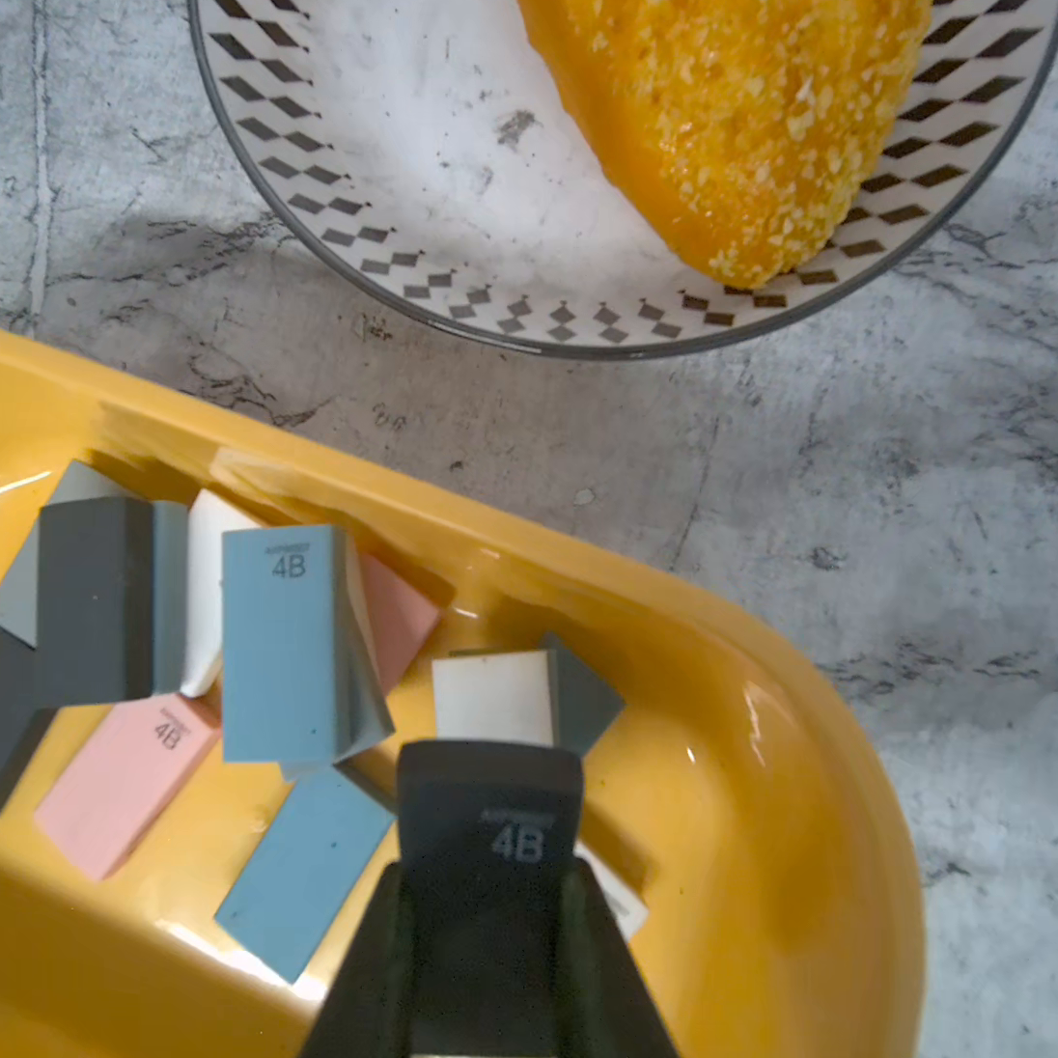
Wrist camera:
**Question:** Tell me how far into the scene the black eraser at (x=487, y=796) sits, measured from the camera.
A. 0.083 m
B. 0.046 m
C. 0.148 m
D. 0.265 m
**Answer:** A.

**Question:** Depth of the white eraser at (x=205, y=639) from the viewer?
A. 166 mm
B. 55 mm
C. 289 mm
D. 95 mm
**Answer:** A.

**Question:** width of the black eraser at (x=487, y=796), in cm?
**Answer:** 2.0 cm

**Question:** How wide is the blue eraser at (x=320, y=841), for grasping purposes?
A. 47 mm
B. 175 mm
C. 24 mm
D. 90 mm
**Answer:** C.

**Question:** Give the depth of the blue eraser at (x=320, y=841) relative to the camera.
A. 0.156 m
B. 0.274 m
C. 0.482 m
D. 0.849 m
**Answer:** A.

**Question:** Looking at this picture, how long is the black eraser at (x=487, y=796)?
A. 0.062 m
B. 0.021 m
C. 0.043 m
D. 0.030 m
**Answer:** C.

